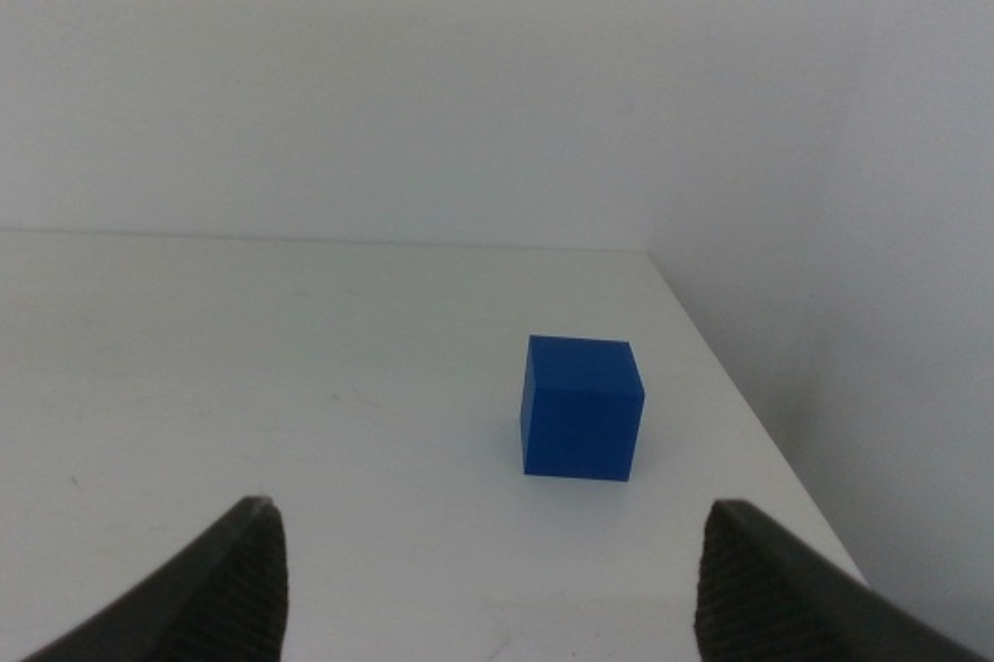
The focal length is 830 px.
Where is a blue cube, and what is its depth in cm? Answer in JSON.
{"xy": [577, 405], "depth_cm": 37.0}
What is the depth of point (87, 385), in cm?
44.2
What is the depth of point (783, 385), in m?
0.707
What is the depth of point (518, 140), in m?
0.614
